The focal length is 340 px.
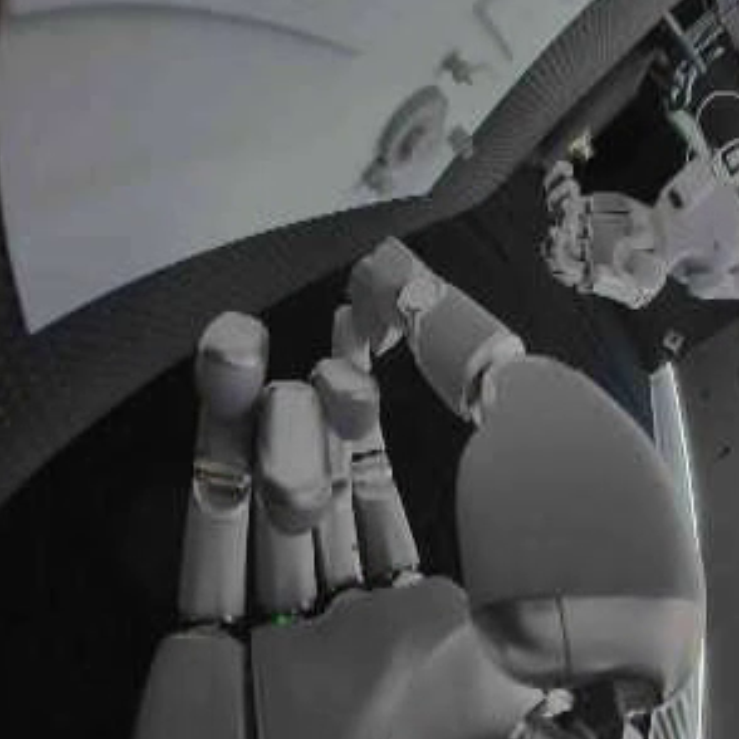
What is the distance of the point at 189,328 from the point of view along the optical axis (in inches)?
9.31

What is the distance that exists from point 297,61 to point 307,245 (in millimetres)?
168

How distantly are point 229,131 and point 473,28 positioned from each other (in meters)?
0.164

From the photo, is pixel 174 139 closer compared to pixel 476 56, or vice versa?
pixel 174 139

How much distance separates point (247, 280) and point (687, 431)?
3188 mm

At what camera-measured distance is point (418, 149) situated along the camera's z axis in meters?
0.230

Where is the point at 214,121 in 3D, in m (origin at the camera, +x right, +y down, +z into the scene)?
(-0.066, -0.081, 0.120)

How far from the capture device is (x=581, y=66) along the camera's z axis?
0.366 m

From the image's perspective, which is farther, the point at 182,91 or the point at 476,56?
the point at 476,56

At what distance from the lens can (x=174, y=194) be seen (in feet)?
0.440

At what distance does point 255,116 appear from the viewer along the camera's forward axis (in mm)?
134

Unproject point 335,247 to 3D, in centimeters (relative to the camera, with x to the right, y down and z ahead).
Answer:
(-3.7, -10.1, 34.5)

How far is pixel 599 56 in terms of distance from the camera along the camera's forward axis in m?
0.365

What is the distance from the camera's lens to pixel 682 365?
7.680 ft

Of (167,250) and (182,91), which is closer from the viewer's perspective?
(182,91)

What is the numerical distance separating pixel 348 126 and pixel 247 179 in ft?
0.222

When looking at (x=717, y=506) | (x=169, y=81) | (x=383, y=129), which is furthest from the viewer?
(x=717, y=506)

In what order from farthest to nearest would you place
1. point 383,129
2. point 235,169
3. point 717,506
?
point 717,506 > point 383,129 > point 235,169

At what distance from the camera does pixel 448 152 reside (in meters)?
0.332

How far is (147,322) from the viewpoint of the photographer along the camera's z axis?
18.9 centimetres

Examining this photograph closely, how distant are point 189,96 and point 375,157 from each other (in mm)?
165

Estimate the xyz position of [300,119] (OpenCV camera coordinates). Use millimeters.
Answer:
(-38, -102, 156)

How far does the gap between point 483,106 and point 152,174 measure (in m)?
0.307
